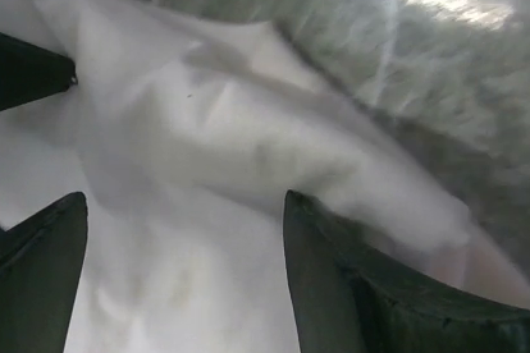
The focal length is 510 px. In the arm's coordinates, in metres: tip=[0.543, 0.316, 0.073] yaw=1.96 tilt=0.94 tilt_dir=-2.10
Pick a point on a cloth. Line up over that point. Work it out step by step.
Cloth: pixel (186, 131)
Where the gripper would land: (223, 190)
Error right in the picture ≈ -0.010 m
Error up in the picture ≈ 0.019 m
Picture right, in the arm's axes = (cos(yaw), sin(yaw)) = (cos(1.96), sin(1.96)) = (-0.379, 0.925)
Picture up, in the arm's axes = (-sin(yaw), cos(yaw)) = (-0.925, -0.379)
Move = error right × picture right + error up × picture up = -0.010 × (-0.379, 0.925) + 0.019 × (-0.925, -0.379) = (-0.014, -0.016) m
Target = tip + move = (0.543, 0.316) + (-0.014, -0.016) = (0.529, 0.300) m
Length of the move = √((-0.014)² + (-0.016)²) = 0.021 m
Lined up to begin with (within 0.02 m)? 0.021 ≥ 0.02, so no
